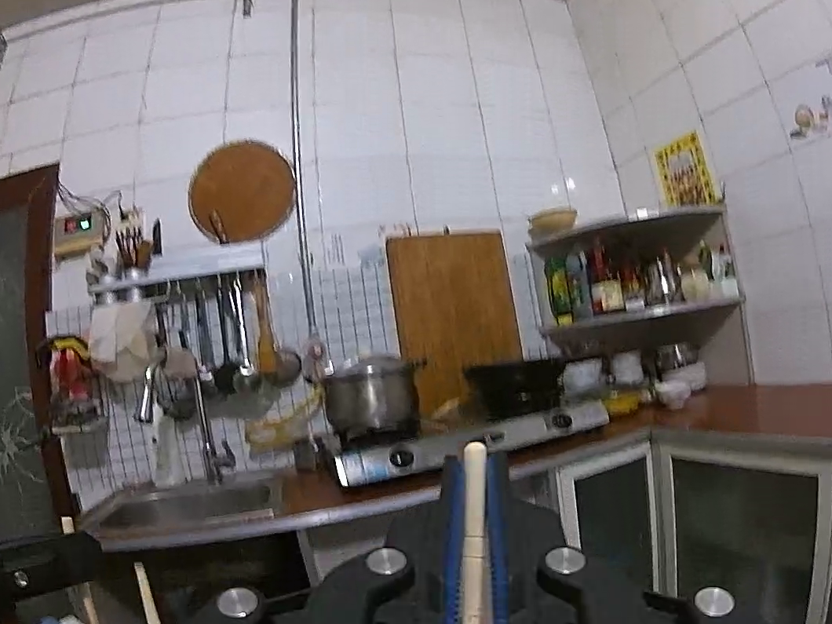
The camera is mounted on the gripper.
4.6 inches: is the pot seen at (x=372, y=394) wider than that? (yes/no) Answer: yes
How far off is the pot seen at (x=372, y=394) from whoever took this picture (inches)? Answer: about 44.8 inches
